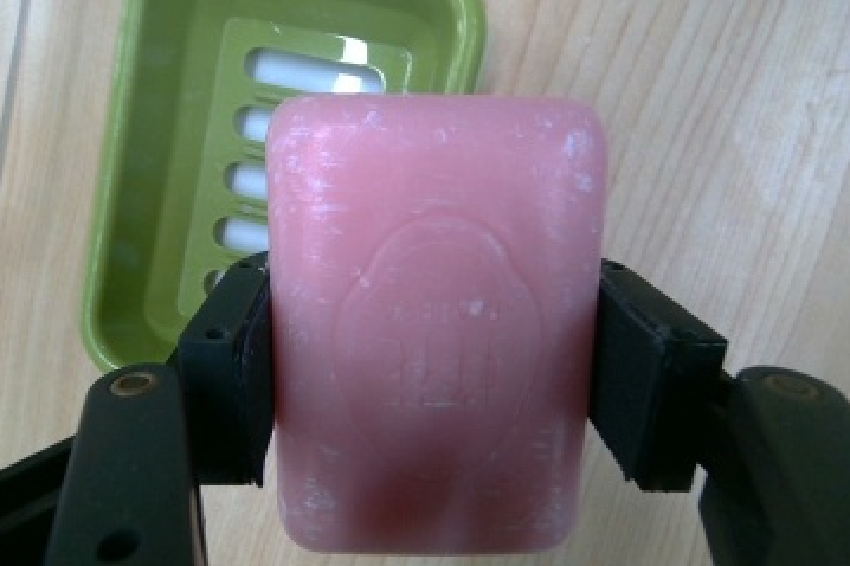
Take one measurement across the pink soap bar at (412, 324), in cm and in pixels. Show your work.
Physical size ≈ 4.5 cm
Endpoints: (275, 324), (593, 324)
Size in pixels = 593 - 275 = 318 px
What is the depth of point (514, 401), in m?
0.071
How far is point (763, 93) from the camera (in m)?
0.149
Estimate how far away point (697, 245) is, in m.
0.157
